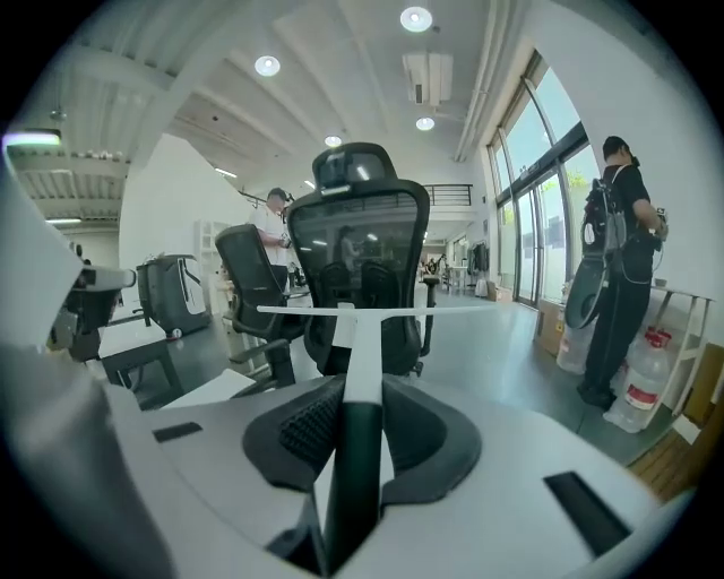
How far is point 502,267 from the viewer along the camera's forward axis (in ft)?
12.363

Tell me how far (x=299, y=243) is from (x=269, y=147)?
23.204 feet

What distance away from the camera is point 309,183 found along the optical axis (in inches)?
212.39

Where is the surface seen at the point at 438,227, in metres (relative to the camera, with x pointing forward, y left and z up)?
(5.180, -2.443, 2.096)

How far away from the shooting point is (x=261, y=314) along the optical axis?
2.720 ft

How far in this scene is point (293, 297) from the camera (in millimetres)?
832

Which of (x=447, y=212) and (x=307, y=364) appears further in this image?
(x=447, y=212)

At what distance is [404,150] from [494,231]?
374.3cm

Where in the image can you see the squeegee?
[360, 330]

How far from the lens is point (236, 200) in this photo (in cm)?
326.5

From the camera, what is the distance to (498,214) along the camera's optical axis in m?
3.647

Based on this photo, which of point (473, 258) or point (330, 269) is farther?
point (473, 258)

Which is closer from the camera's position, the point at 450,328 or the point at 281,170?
the point at 450,328

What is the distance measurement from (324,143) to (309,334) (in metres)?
6.859

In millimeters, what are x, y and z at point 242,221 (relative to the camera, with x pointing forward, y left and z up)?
(3463, 2959, 1711)

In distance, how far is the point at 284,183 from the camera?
5.426 metres

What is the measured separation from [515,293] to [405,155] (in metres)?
5.131

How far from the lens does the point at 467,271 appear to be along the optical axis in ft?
15.257
